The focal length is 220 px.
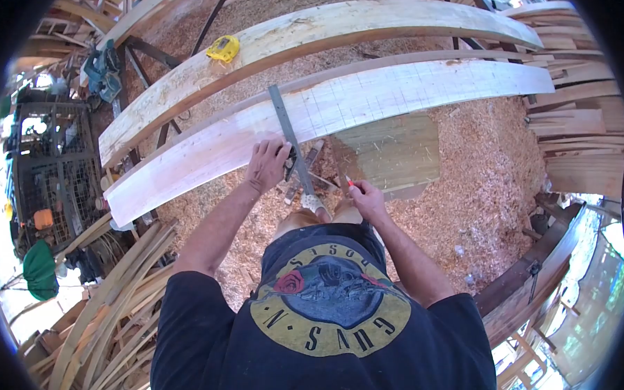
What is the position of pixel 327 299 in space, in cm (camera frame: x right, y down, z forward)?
(2.2, 14.7, 27.7)

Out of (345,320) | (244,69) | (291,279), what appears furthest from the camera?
(244,69)

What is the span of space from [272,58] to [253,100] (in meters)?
0.131

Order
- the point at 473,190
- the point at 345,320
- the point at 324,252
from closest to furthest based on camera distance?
1. the point at 345,320
2. the point at 324,252
3. the point at 473,190

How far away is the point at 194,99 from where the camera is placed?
517 millimetres

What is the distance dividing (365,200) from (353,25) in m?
0.486

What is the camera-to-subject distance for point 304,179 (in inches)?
21.26

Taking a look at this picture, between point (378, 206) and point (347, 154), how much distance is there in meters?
0.277

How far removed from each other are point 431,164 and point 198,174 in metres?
0.799

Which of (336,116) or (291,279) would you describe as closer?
(291,279)

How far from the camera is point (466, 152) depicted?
1.251 metres

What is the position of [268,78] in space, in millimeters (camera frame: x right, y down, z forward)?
(-280, -766, 1232)

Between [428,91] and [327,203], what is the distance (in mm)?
1010

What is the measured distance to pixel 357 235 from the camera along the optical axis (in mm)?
578

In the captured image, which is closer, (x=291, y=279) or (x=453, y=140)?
(x=291, y=279)

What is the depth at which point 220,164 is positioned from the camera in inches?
21.09

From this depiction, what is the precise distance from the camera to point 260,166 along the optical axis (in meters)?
0.488

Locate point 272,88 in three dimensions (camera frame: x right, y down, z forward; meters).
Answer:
(-0.101, -0.273, 0.496)

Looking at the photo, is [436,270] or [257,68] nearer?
[436,270]

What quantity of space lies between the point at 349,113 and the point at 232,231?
0.390 metres

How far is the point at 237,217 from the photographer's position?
0.433 meters

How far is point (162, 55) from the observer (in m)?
0.824

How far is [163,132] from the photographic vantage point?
2.843ft
